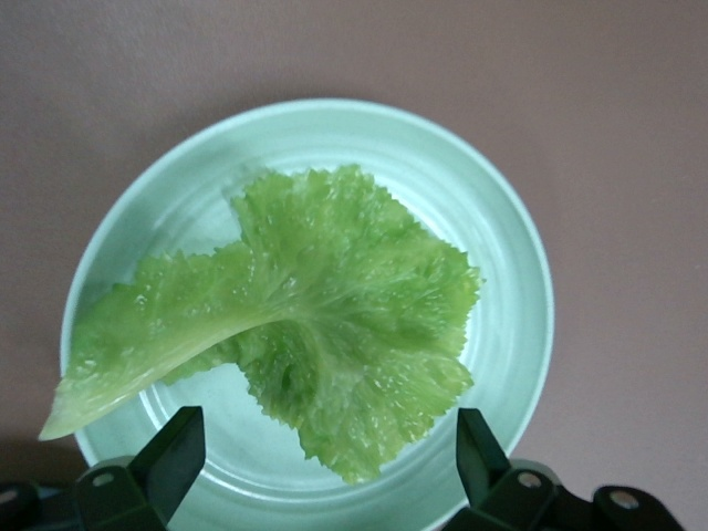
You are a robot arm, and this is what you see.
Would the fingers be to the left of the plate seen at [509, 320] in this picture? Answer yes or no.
yes
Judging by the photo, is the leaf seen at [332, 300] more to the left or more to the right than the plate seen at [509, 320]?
left
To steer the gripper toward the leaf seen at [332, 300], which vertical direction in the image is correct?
up
